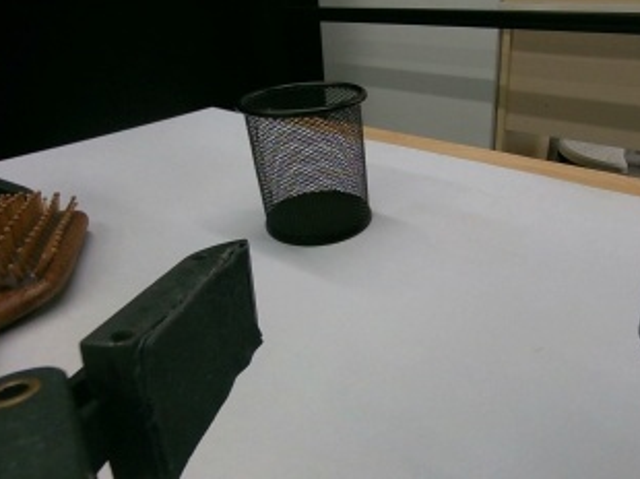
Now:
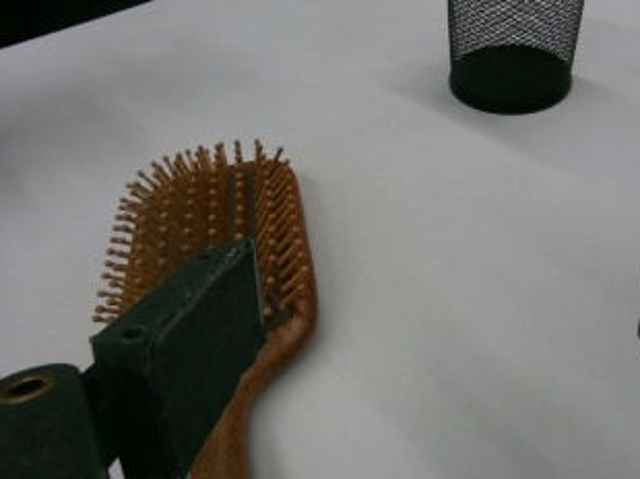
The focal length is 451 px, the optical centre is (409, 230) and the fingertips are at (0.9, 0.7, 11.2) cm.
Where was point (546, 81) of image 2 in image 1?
[347, 216]
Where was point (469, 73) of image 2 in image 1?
[282, 214]
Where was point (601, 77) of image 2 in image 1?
[394, 212]
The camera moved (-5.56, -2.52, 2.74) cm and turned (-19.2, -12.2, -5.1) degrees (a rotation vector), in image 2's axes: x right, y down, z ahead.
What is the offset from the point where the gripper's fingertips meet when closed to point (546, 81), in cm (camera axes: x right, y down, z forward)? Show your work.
Match in image 1: (347, 216)
Lens distortion: small
Corrected for the turn = (347, 216) rotated by (19.2, 12.2, 5.1) degrees = (452, 56)
Shift in x = 452 - 546 = -94 px
Pixels from centre = 452 - 409 = 43 px
Depth = (focal length * move right - pixels from centre * move ahead) / shift = (451 * (-5.56) - 43 * 2.74) / (-94) = (-2507.56 - 117.82) / (-94) = -2625.38 / (-94) = 27.9 cm
Right of the camera = (x - centre x) * depth / focal length = (546 - 409) * 27.9 / 451 = 8.5 cm
Down from the camera = (y - centre y) * depth / focal length = (81 - 230) * 27.9 / 451 = -9.2 cm
From the fingertips = (right, down, depth) - fingertips = (8.5, -9.2, 27.9) - (0.9, 0.7, 11.2) = (7.6, -9.9, 16.7) cm
Between the fingers? no
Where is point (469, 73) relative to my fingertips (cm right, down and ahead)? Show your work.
Match in image 1: (282, 214)
Lens distortion: small
Corrected for the turn = (282, 214) rotated by (19.2, 12.2, 5.1) degrees = (385, 50)
Shift in x = 385 - 469 = -84 px
Pixels from centre = 385 - 409 = -24 px
Depth = (focal length * move right - pixels from centre * move ahead) / shift = (451 * (-5.56) - (-24) * 2.74) / (-84) = (-2507.56 - (-65.76)) / (-84) = -2441.8 / (-84) = 29.1 cm
Right of the camera = (x - centre x) * depth / focal length = (469 - 409) * 29.1 / 451 = 3.9 cm
Down from the camera = (y - centre y) * depth / focal length = (73 - 230) * 29.1 / 451 = -10.1 cm
From the fingertips = (right, down, depth) - fingertips = (3.9, -10.1, 29.1) - (0.9, 0.7, 11.2) = (3.0, -10.8, 17.9) cm
Between the fingers? no
